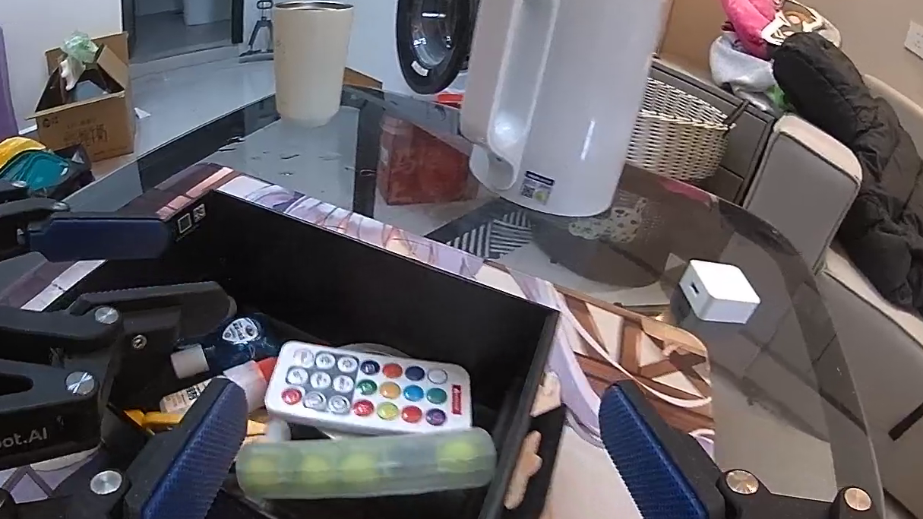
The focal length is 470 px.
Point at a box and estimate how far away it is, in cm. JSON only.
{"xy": [100, 125], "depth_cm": 113.3}
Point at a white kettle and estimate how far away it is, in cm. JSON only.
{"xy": [569, 23], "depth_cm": 30.4}
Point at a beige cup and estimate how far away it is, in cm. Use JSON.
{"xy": [311, 33], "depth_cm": 40.3}
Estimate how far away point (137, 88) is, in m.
1.806
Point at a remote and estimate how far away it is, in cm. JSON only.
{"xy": [320, 386], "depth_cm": 18.6}
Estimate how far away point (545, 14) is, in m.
0.299
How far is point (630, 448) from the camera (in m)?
0.088
